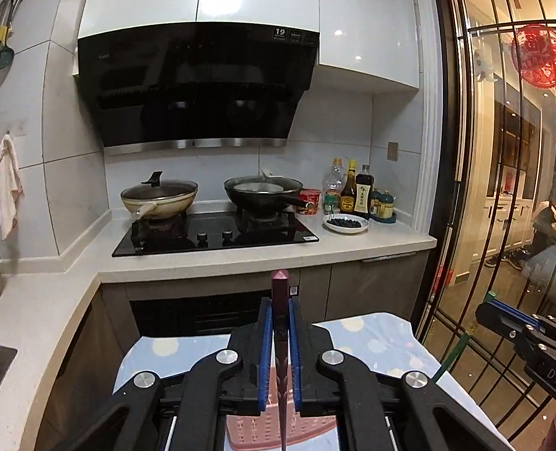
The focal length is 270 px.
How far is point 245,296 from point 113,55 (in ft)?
3.253

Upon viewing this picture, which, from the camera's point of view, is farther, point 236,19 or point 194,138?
point 194,138

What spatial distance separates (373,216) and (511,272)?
73.5 cm

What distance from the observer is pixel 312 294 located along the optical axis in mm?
966

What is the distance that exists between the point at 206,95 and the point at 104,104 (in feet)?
1.463

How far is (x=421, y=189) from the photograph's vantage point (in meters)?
1.106

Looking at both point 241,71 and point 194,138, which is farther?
point 194,138

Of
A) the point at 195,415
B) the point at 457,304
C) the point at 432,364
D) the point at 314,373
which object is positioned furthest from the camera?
the point at 457,304

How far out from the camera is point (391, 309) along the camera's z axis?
1130mm

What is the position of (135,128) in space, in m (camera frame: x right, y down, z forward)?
(-0.632, -0.438, 1.028)

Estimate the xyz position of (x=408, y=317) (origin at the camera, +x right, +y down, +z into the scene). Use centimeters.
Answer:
(66.4, 46.5, 120.2)

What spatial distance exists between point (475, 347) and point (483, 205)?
0.610 metres

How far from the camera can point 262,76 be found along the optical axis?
0.890m

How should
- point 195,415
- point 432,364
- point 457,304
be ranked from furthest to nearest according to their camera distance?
1. point 457,304
2. point 432,364
3. point 195,415

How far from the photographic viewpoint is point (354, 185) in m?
1.272

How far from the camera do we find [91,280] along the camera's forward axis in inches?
25.88

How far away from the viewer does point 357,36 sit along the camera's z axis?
34.45 inches

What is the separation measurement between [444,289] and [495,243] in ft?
1.204

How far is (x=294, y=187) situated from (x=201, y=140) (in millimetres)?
493

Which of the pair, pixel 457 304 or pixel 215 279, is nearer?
pixel 215 279

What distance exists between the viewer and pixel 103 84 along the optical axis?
2.407ft

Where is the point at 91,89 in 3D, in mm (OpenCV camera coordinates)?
(-689, -509, 729)

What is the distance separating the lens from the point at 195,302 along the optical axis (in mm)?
851
